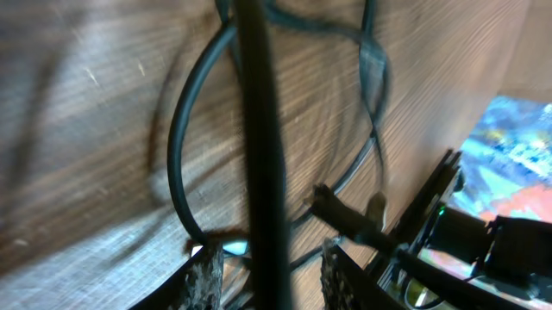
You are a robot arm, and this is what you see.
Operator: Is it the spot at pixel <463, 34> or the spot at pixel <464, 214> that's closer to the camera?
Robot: The spot at pixel <463, 34>.
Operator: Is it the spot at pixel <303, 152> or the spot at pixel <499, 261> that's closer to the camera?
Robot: The spot at pixel <303, 152>.
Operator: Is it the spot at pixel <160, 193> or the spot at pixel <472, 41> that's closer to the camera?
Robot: The spot at pixel <160, 193>.
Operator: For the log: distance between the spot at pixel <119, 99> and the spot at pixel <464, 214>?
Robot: 43.1 centimeters.
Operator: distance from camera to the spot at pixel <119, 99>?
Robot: 8.0 centimeters.
